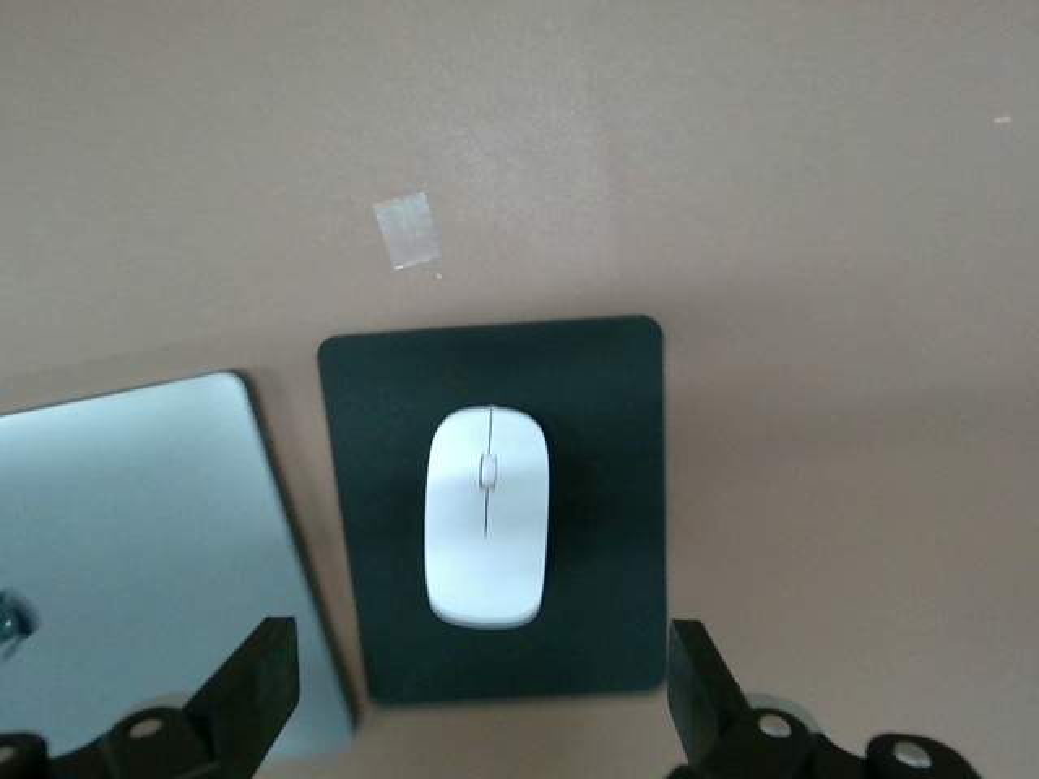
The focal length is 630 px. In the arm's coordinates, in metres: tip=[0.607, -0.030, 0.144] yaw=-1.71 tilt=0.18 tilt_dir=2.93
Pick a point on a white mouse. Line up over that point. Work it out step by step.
White mouse: pixel (489, 453)
Where the gripper would land: (505, 456)
Offset right in the image ~ -0.007 m
Offset up in the image ~ 0.001 m
Image right, in the arm's axes = (cos(yaw), sin(yaw)) = (cos(-1.71), sin(-1.71)) = (-0.139, -0.990)
Image up, in the arm's axes = (-sin(yaw), cos(yaw)) = (0.990, -0.139)
Move = offset right * image right + offset up * image up = -0.007 * (-0.139, -0.990) + 0.001 * (0.990, -0.139) = (0.002, 0.007) m
Goal = tip + move = (0.607, -0.030) + (0.002, 0.007) = (0.609, -0.023) m
Length of the move = sqrt(0.002**2 + 0.007**2) = 0.007 m
Lined up to begin with (within 0.02 m)? 0.007 < 0.02, so yes
